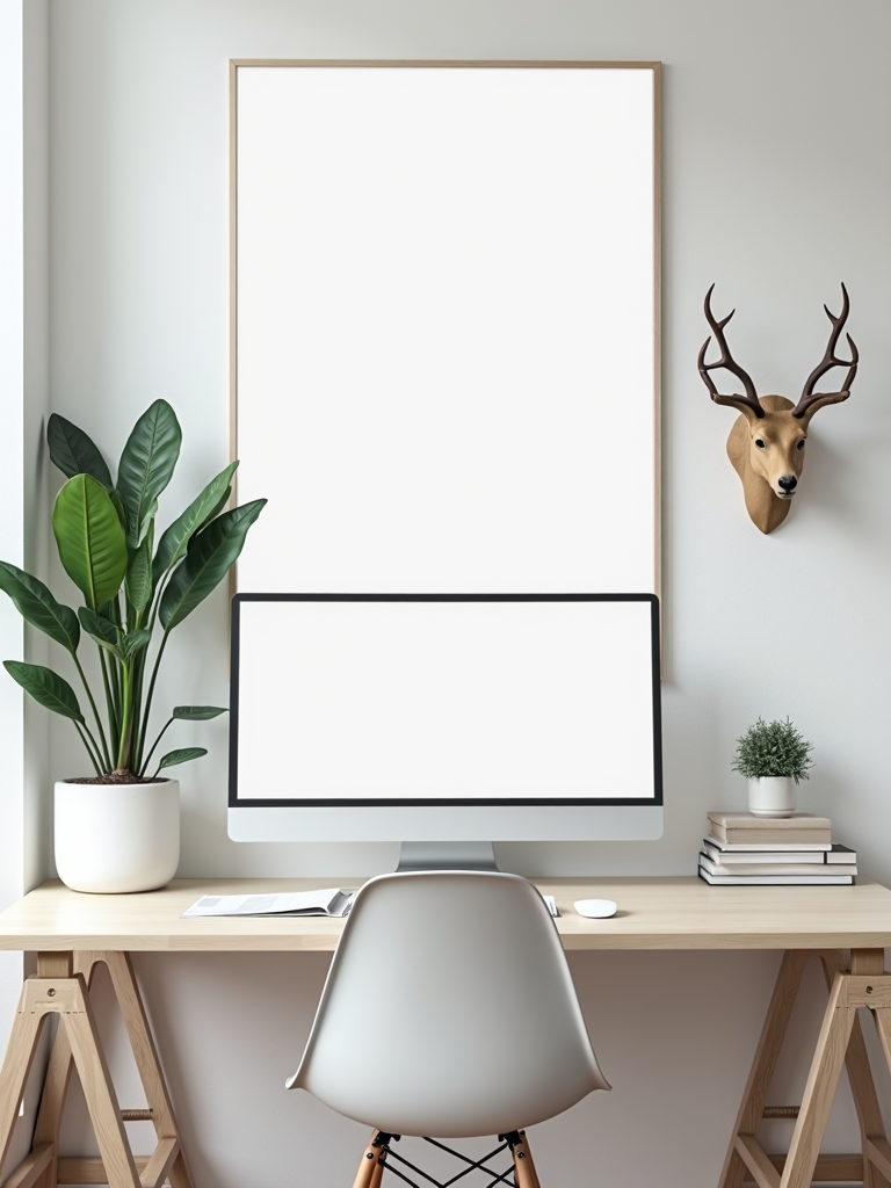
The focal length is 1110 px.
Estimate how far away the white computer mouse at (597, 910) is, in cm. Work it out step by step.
Opposite edges: (574, 908), (617, 908)
Real size ≈ 7.1 cm
Size in the image = 617 - 574 = 43 px
Depth = focal length × real size / size in the image = 1110 × 7.1 / 43 = 183.3 cm
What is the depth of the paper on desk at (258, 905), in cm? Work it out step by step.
Opposite edges: (194, 902), (352, 902)
Real size ≈ 26.7 cm
Size in the image = 352 - 194 = 158 px
Depth = focal length × real size / size in the image = 1110 × 26.7 / 158 = 187.6 cm
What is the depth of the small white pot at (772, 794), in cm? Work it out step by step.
Opposite edges: (748, 797), (795, 797)
Real size ≈ 9.0 cm
Size in the image = 795 - 748 = 47 px
Depth = focal length × real size / size in the image = 1110 × 9.0 / 47 = 212.6 cm
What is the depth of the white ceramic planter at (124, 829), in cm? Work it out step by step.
Opposite edges: (53, 836), (179, 836)
Real size ≈ 22.5 cm
Size in the image = 179 - 53 = 126 px
Depth = focal length × real size / size in the image = 1110 × 22.5 / 126 = 198.2 cm
